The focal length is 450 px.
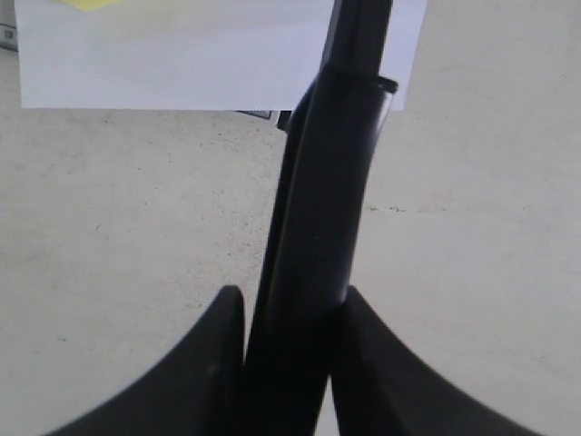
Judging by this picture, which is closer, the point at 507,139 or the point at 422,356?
the point at 507,139

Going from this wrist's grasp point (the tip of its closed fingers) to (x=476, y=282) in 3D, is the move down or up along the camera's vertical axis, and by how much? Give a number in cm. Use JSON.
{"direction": "down", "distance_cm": 2.1}

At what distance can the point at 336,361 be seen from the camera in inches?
4.07

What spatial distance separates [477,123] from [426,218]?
6.2 centimetres

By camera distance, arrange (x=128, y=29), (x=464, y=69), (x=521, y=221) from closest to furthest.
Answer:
(x=128, y=29) → (x=464, y=69) → (x=521, y=221)

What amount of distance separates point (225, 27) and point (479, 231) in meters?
0.189

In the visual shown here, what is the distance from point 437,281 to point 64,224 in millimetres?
226

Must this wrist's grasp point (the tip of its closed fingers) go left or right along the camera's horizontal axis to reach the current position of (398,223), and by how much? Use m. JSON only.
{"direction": "right", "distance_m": 0.066}

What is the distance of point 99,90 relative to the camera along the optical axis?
20.8 centimetres

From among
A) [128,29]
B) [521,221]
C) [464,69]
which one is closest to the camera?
[128,29]

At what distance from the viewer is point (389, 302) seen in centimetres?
28.3

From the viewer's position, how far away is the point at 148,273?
269 mm

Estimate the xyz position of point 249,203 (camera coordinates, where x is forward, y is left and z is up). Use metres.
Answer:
(0.263, 0.024, -0.002)

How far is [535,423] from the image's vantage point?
1.012 ft

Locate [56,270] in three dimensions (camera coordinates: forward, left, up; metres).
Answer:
(0.266, 0.137, -0.042)

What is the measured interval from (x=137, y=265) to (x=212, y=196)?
0.203 ft

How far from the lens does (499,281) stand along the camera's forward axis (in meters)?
0.283

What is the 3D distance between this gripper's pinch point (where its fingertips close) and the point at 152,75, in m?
0.140

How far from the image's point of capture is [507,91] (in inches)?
10.10

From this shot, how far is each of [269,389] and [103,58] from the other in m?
0.170

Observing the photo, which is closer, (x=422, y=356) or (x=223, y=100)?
(x=223, y=100)

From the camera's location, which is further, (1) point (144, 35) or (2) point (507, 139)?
(2) point (507, 139)

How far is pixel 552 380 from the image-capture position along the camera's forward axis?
301 millimetres

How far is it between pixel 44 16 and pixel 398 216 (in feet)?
0.686

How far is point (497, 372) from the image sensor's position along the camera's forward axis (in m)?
0.298

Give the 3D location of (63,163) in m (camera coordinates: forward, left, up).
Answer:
(0.253, 0.127, 0.020)

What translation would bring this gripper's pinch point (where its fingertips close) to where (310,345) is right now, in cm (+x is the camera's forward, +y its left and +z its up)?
(-2.0, -0.5, -0.1)
